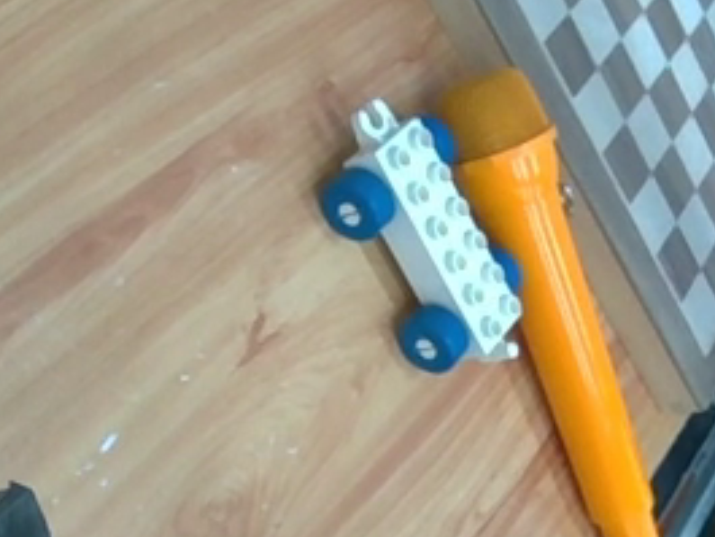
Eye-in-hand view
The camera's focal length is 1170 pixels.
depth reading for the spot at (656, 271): 23 inches
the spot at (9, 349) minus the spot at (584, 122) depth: -8 inches
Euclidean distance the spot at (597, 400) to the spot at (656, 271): 4 inches
